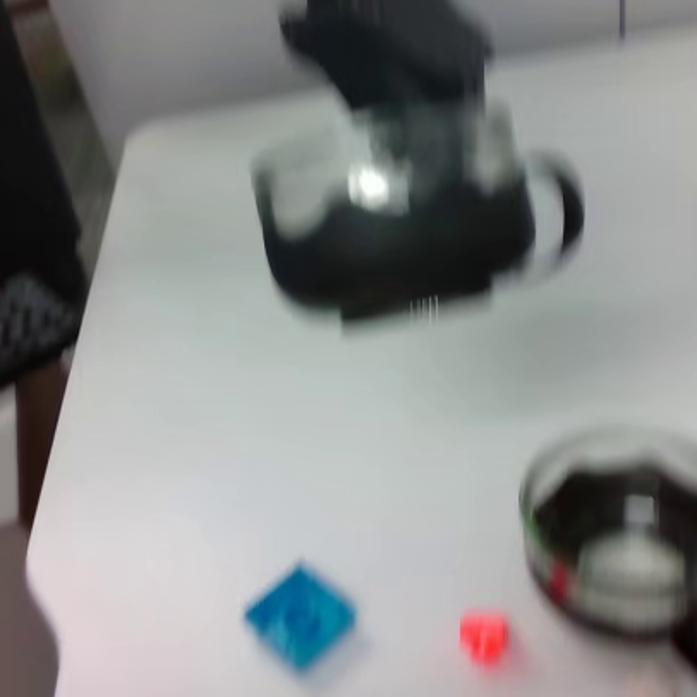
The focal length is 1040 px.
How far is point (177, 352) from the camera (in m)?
0.555
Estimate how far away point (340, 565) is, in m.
0.425
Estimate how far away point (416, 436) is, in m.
0.474
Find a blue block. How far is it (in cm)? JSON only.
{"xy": [303, 615], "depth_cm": 40.3}
